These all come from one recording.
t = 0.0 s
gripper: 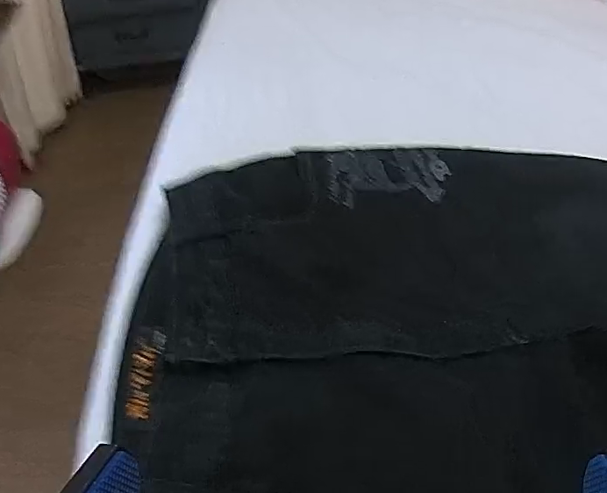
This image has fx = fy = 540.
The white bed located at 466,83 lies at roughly 64.5 cm from the camera.
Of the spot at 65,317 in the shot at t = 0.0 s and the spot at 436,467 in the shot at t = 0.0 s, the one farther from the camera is the spot at 65,317 in the shot at t = 0.0 s.
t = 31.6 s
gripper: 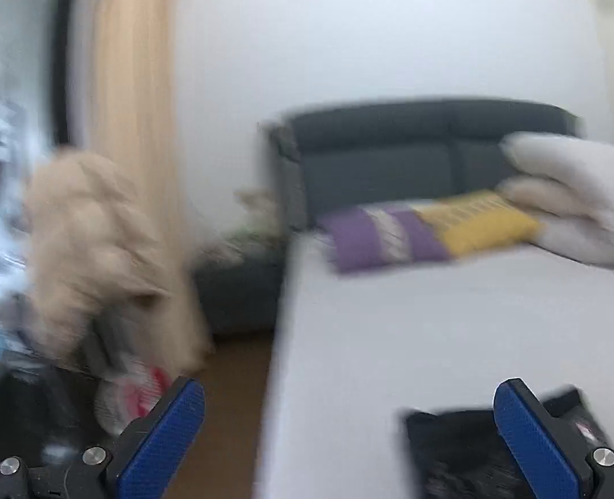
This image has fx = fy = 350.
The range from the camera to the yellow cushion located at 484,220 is 131.1 cm.
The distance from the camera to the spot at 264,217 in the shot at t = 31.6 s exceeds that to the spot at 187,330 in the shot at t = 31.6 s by 28.6 cm.
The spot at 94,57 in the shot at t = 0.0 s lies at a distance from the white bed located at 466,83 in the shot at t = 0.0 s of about 149.4 cm.
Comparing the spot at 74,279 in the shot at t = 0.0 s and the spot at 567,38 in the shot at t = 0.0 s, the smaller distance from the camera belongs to the spot at 567,38 in the shot at t = 0.0 s.
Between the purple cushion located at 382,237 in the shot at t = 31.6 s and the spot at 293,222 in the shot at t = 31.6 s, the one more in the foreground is the purple cushion located at 382,237 in the shot at t = 31.6 s.
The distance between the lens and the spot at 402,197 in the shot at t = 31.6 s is 201.2 cm.
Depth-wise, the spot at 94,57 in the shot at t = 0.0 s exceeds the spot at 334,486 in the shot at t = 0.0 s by 145.2 cm.
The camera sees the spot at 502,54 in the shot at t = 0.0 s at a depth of 74.0 cm.
